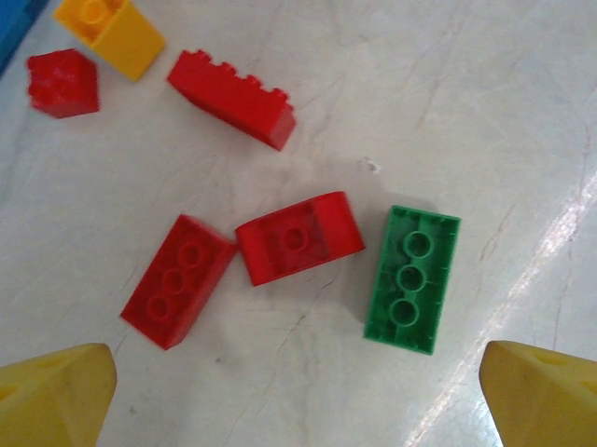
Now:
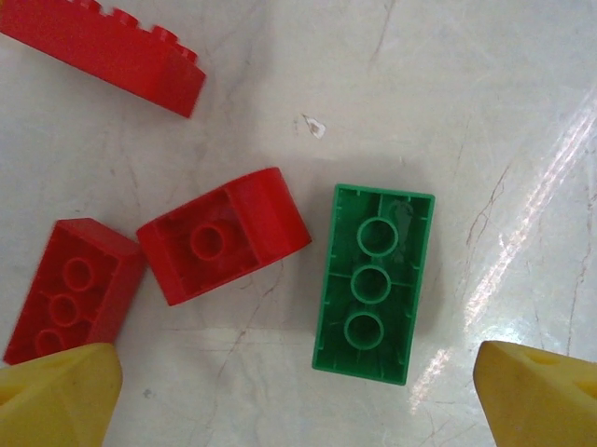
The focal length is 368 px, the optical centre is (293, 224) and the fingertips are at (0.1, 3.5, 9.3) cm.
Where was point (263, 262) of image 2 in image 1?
[333, 256]
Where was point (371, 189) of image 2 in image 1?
[417, 210]
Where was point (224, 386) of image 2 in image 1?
[282, 360]
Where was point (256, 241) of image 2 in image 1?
[330, 241]
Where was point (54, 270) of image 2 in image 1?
[172, 250]
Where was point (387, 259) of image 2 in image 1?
[424, 261]
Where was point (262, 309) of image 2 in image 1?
[320, 298]
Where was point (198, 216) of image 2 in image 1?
[289, 219]
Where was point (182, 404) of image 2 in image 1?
[246, 372]
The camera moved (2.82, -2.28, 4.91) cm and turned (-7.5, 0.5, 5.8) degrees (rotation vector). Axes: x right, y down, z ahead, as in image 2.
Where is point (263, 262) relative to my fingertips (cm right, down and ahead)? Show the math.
Same point in image 1: (333, 256)
Lens distortion: small
Without the rotation = (333, 256) rotated by (7.5, -0.5, -5.8) degrees = (330, 204)
Parallax in x = 330 − 263 = 67 px
Pixels from centre = 330 − 293 = 37 px
Depth = (focal length × move right − pixels from centre × move ahead) / parallax = (368 × 2.82 − 37 × 4.91) / 67 = (1037.76 − 181.67) / 67 = 856.09 / 67 = 12.8 cm
Right of the camera = (x − centre x) × depth / focal length = (263 − 293) × 12.8 / 368 = -1.0 cm
Down from the camera = (y − centre y) × depth / focal length = (262 − 224) × 12.8 / 368 = 1.3 cm
Offset = (right, down, depth) − fingertips = (-1.0, 1.3, 12.8) − (0.1, 3.5, 9.3) = (-1.1, -2.2, 3.5) cm
If I closed now, would that point be between the fingertips? no
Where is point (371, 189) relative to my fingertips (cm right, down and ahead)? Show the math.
Same point in image 1: (417, 210)
Lens distortion: small
Without the rotation = (417, 210) rotated by (7.5, -0.5, -5.8) degrees = (411, 149)
Parallax in x = 411 − 371 = 40 px
Pixels from centre = 411 − 293 = 118 px
Depth = (focal length × move right − pixels from centre × move ahead) / parallax = (368 × 2.82 − 118 × 4.91) / 40 = (1037.76 − 579.38) / 40 = 458.38 / 40 = 11.5 cm
Right of the camera = (x − centre x) × depth / focal length = (371 − 293) × 11.5 / 368 = 2.4 cm
Down from the camera = (y − centre y) × depth / focal length = (189 − 224) × 11.5 / 368 = -1.1 cm
Offset = (right, down, depth) − fingertips = (2.4, -1.1, 11.5) − (0.1, 3.5, 9.3) = (2.3, -4.6, 2.2) cm
If I closed now, would that point be between the fingertips? no
